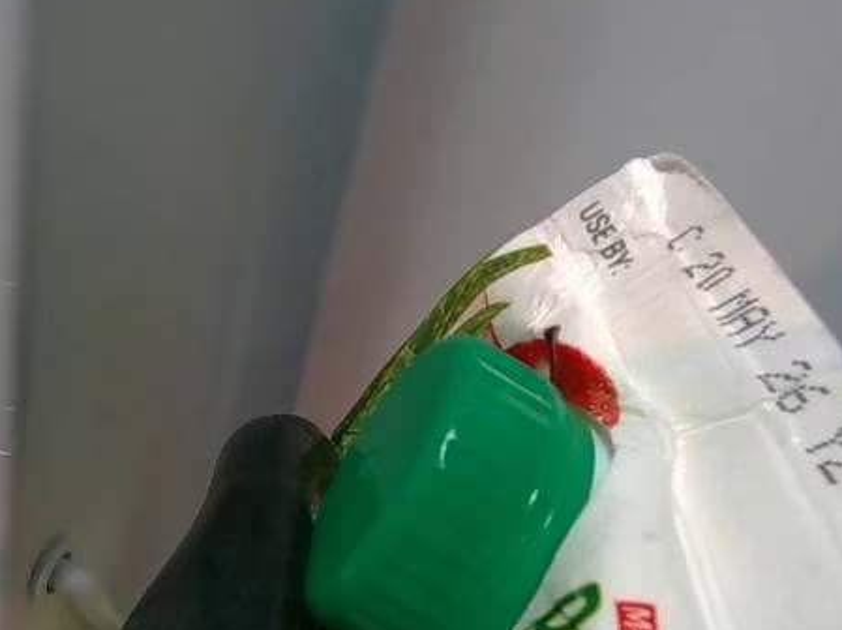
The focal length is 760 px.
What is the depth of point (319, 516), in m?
0.07
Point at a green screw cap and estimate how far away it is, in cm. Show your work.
Pixel: (452, 503)
Opposite edges: (351, 449), (546, 569)
Size in the image = sqrt((546 - 351)^2 + (569 - 449)^2) = 229 px
Actual size: about 1.9 cm
Depth = focal length * actual size / size in the image = 760 * 1.9 / 229 = 6.3 cm
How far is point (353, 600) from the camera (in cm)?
6.1
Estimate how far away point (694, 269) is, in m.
0.07
